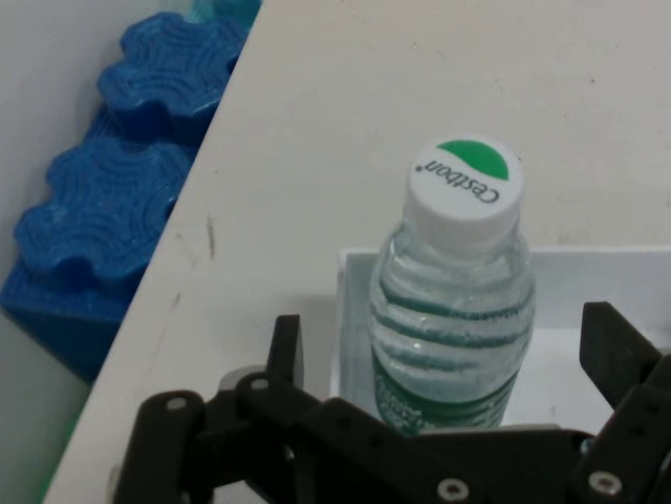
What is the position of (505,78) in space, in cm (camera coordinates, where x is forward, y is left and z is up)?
(46.1, -12.3, 12.5)

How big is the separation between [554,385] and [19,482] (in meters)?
0.451

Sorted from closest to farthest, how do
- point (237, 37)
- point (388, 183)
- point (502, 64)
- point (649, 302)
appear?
point (649, 302) → point (388, 183) → point (502, 64) → point (237, 37)

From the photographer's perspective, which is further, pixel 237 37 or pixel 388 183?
pixel 237 37

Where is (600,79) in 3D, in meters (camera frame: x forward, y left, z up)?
(0.453, -0.187, 0.121)

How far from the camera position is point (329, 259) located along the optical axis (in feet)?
1.269

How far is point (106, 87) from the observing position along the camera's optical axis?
1.719 feet

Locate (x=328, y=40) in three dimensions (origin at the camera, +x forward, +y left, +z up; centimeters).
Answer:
(50.2, 0.6, 16.6)

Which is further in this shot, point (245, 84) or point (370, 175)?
point (245, 84)

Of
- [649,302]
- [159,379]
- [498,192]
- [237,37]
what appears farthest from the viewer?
[237,37]

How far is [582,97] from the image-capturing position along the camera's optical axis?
44.4cm

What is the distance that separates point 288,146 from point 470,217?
0.293 meters

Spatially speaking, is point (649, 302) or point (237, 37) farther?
point (237, 37)

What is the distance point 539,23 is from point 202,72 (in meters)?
0.269

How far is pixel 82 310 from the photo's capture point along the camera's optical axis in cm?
45.7

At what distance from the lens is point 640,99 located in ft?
1.439

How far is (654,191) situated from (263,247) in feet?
0.801

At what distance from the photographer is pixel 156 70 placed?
0.530m

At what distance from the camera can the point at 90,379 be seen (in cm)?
60.3

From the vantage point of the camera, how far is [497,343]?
20.9cm

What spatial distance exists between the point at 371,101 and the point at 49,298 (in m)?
0.274

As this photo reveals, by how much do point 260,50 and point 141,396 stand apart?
286 millimetres

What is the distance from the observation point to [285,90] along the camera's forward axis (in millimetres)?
473
